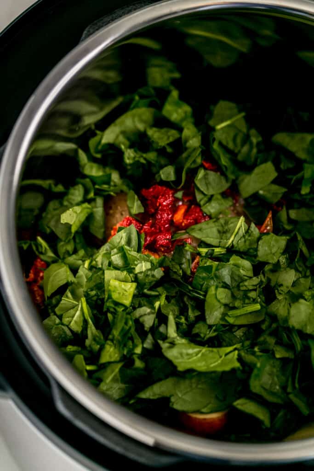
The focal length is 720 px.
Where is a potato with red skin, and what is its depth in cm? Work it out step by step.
Location: (204, 422)
Opposite edges: (180, 421), (226, 422)
Apparent size = √((226 − 180)² + (422 − 421)²) = 46 px
True size ≈ 2.8 cm
Depth = focal length × true size / apparent size = 720 × 2.8 / 46 = 43.8 cm
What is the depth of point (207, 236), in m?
0.487
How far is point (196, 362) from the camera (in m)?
0.428
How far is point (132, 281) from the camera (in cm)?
45.9
